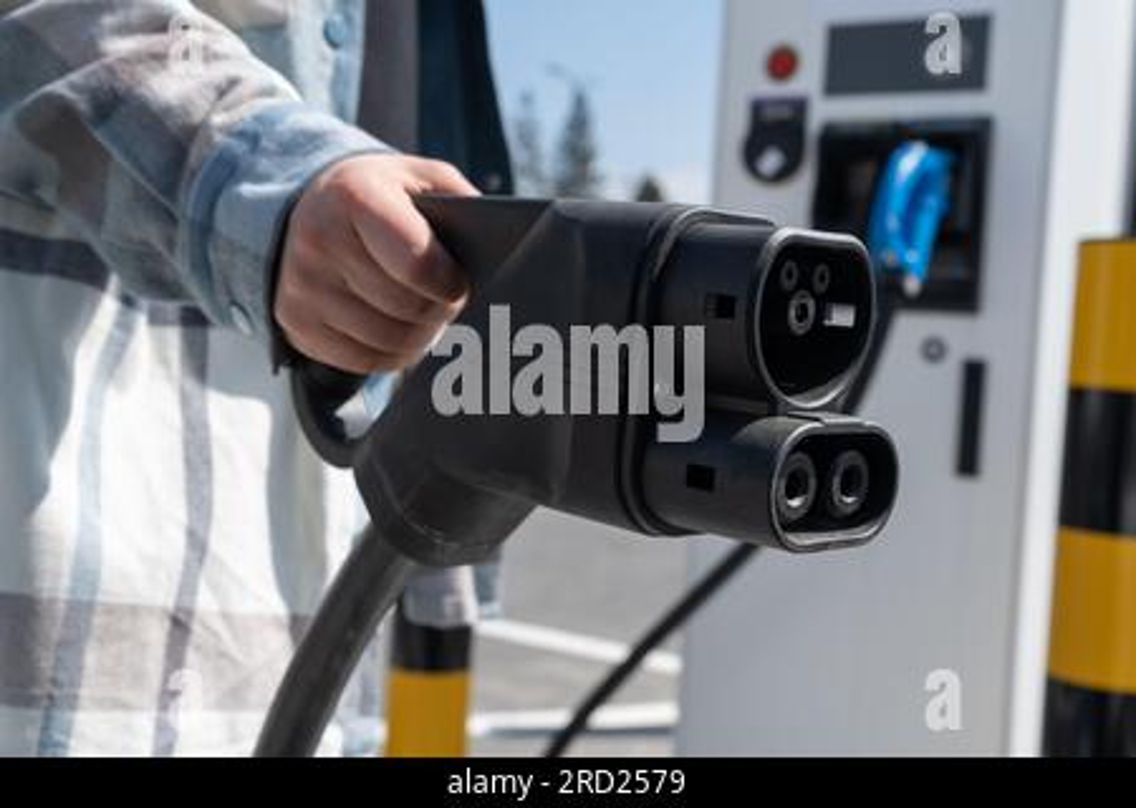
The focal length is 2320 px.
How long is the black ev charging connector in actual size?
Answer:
24.8 cm.
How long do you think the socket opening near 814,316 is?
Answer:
6.0 cm.
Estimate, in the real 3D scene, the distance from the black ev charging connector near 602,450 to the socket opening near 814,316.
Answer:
8.7 cm.
